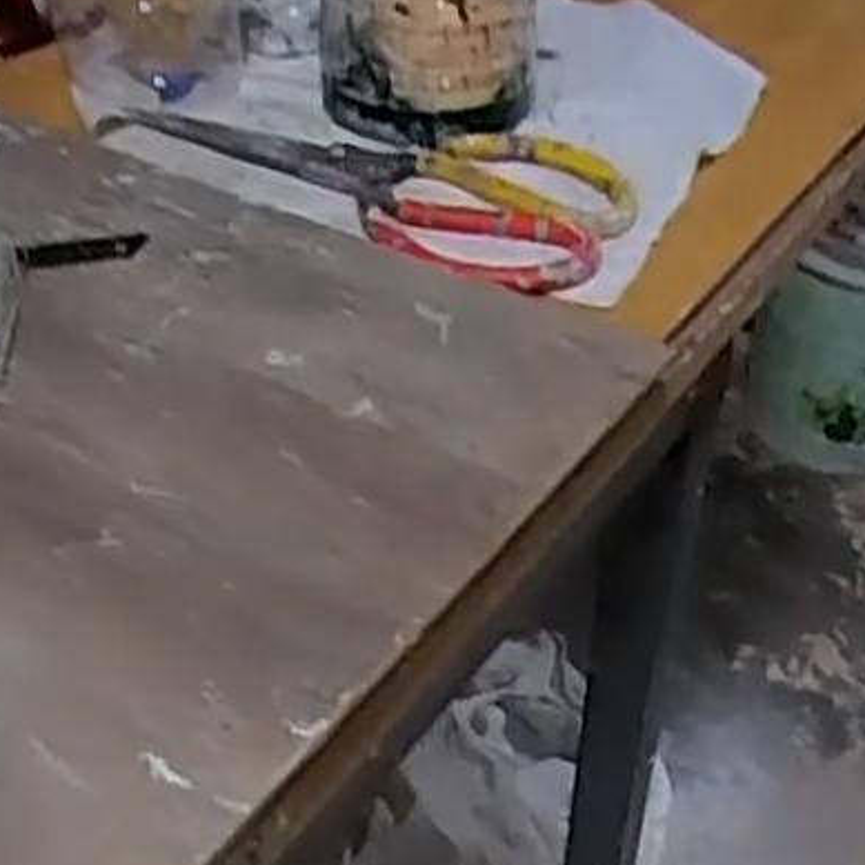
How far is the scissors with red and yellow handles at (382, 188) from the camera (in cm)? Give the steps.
Endpoints: (116, 113), (599, 272)
True span: about 22.7 cm
Apparent span = sqrt((599 - 116)^2 + (272 - 113)^2) = 508 px
Focal length: about 1470 px
Depth = focal length * true span / apparent span = 1470 * 22.7 / 508 = 65.7 cm
